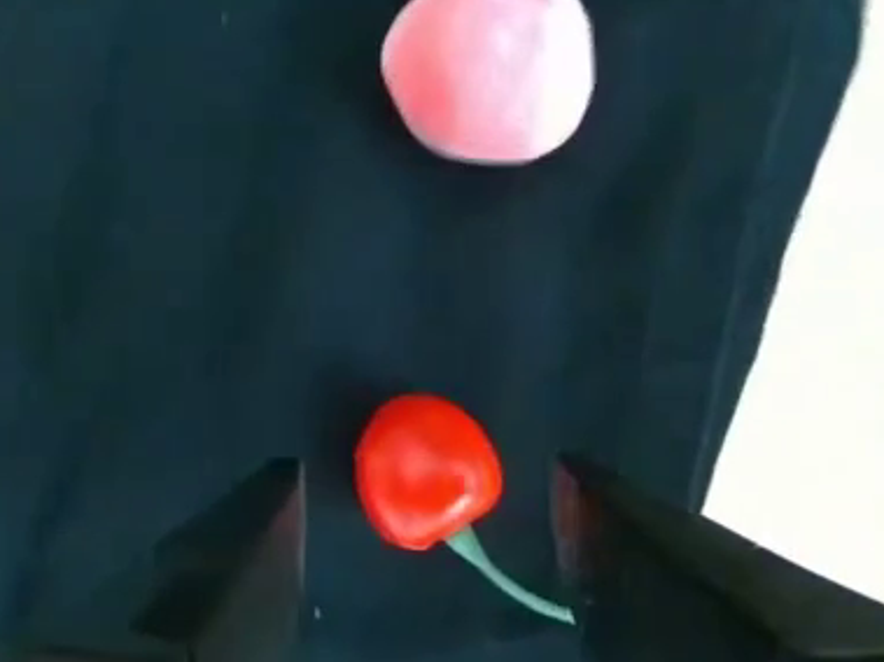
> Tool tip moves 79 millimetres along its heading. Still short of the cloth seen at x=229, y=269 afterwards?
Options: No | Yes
No
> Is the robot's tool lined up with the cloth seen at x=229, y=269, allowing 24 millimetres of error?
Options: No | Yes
No
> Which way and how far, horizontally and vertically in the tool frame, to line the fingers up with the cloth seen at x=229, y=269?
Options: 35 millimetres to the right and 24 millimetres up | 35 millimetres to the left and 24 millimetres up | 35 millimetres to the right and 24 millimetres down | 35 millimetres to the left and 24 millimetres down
35 millimetres to the left and 24 millimetres up
